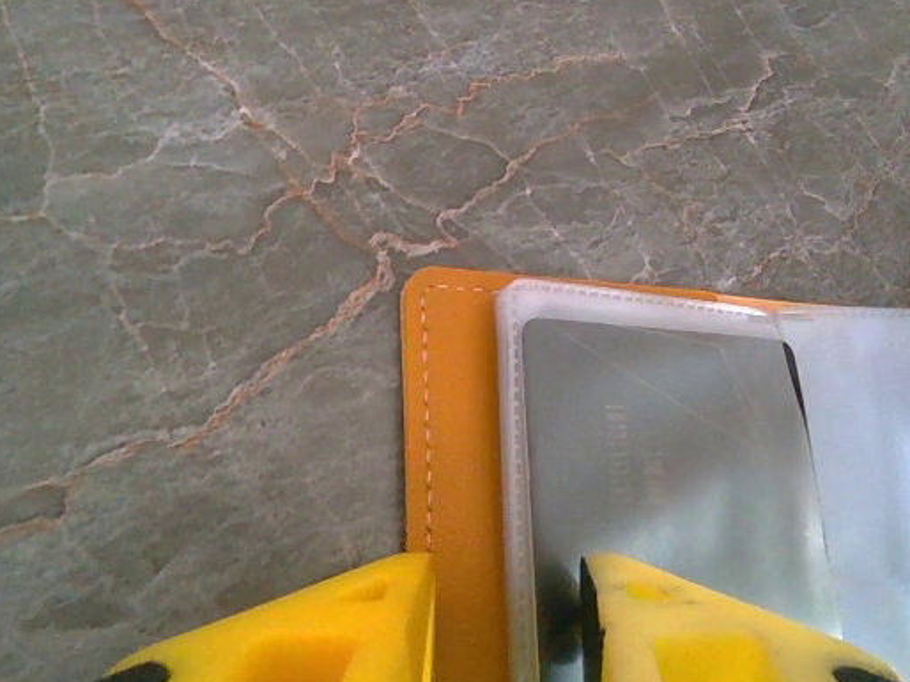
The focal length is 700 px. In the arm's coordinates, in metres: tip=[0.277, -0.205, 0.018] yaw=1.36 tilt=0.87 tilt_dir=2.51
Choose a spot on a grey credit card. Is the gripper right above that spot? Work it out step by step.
Grey credit card: pixel (668, 440)
Going straight down, the gripper lands at: (499, 593)
Gap right in the image ≈ 0.030 m
Gap up in the image ≈ 0.023 m
Image right, in the arm's axes = (cos(yaw), sin(yaw)) = (cos(1.36), sin(1.36)) = (0.209, 0.978)
Image up, in the arm's axes = (-sin(yaw), cos(yaw)) = (-0.978, 0.209)
Move = gap right · image right + gap up · image up = 0.030 · (0.209, 0.978) + 0.023 · (-0.978, 0.209) = (-0.016, 0.034) m
Target = tip + move = (0.277, -0.205) + (-0.016, 0.034) = (0.261, -0.171) m
Distance to move = √((-0.016)² + 0.034²) = 0.038 m
Lined up (within 0.02 m)? 0.038 ≥ 0.02, so no
